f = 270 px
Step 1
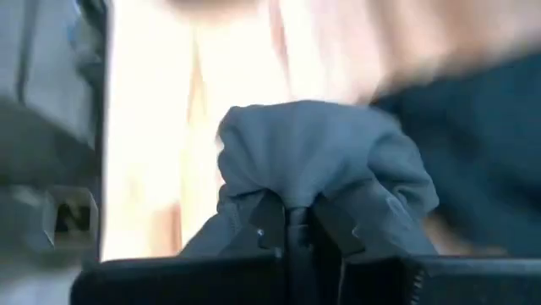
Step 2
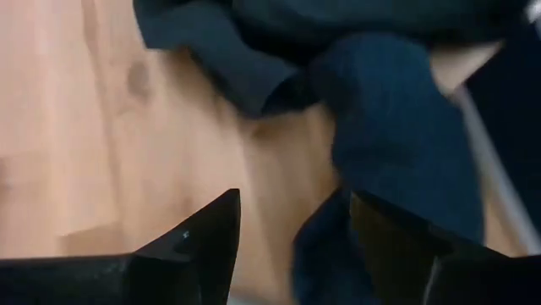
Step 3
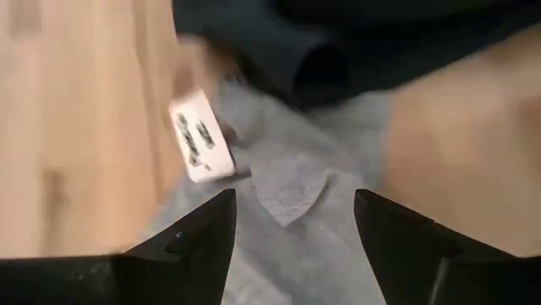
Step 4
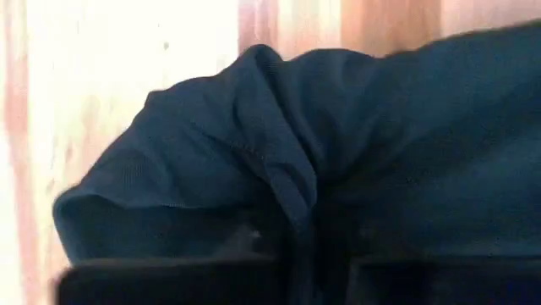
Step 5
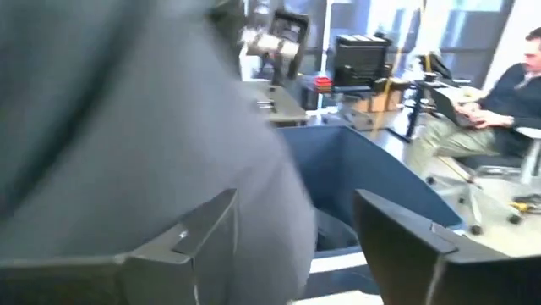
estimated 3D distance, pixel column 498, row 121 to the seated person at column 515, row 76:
47.1 cm.
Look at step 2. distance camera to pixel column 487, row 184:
21.1 cm.
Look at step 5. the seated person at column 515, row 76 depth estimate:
200.8 cm.
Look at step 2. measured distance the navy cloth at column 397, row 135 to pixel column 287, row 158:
8.8 cm.
